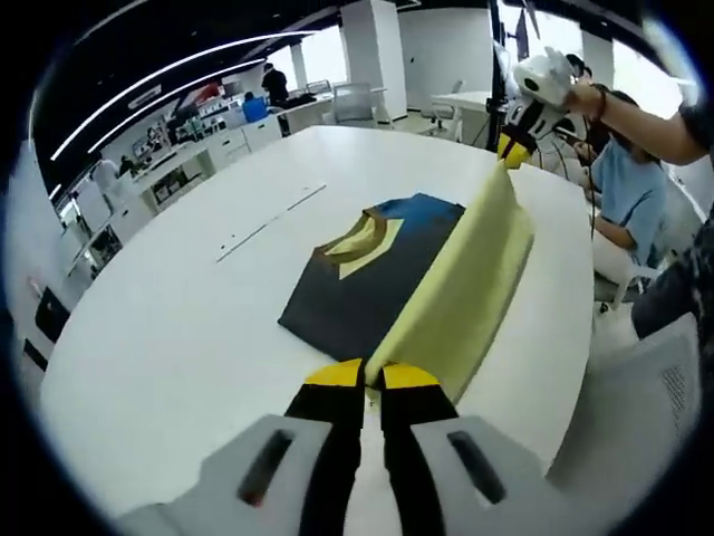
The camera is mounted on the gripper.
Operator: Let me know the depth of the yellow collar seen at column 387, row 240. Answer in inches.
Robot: 14.0in.
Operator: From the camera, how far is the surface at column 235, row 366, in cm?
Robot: 24.0cm.
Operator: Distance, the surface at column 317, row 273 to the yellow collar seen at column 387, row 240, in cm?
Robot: 11.6cm.
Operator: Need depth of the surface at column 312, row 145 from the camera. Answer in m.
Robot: 0.775m.
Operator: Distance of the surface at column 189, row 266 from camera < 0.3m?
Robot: No.
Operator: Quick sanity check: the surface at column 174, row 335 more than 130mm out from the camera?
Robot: Yes.
